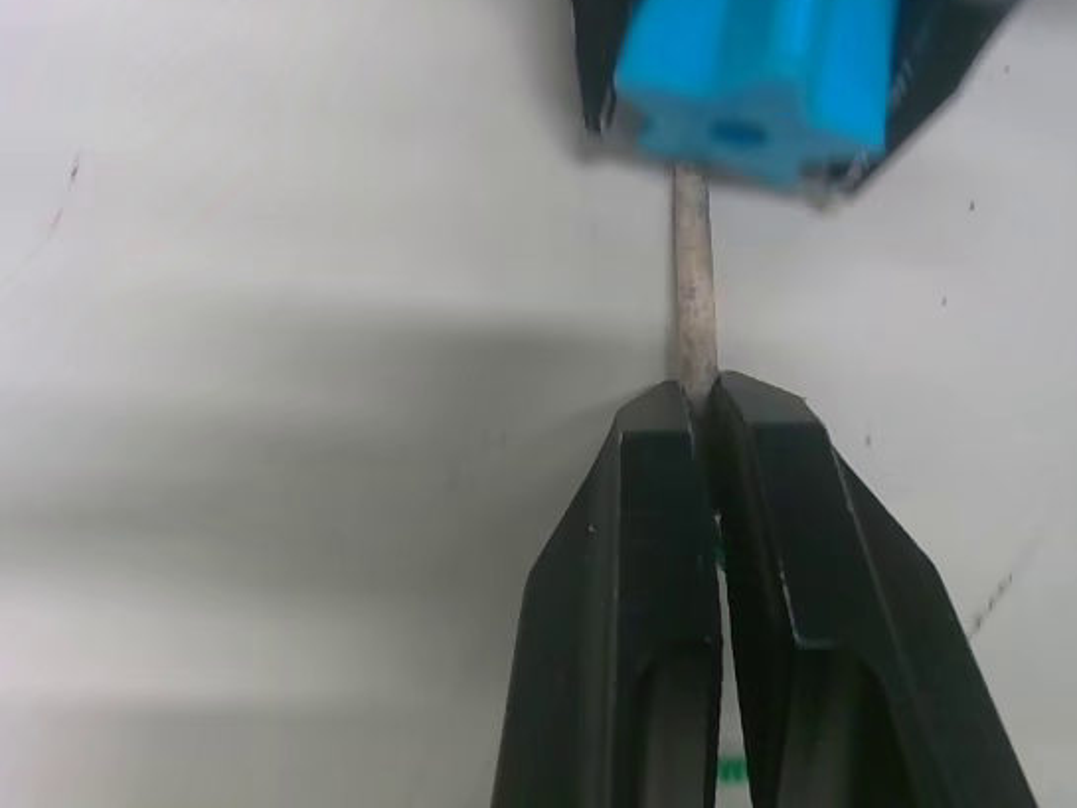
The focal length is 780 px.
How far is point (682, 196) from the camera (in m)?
0.107
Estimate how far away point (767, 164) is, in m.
0.101
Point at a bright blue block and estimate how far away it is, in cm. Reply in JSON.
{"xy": [753, 68], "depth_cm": 8.2}
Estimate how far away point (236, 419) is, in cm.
9.7
